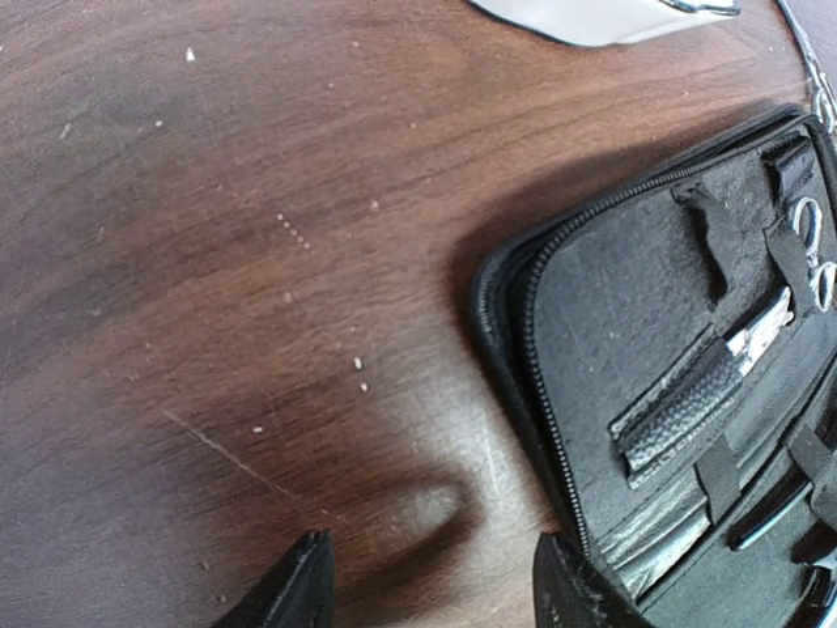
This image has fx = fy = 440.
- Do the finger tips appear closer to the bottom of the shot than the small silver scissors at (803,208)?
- Yes.
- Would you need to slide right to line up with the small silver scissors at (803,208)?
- Yes
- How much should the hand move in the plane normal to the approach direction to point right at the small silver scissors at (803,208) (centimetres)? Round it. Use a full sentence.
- To center the small silver scissors at (803,208) on the tool axis, the gripper moves 16 centimetres right and 8 centimetres up.
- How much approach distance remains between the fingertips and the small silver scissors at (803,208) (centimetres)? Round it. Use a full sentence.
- Along the gripper's pointing direction, the small silver scissors at (803,208) lies ahead of the fingertips by 9 centimetres.
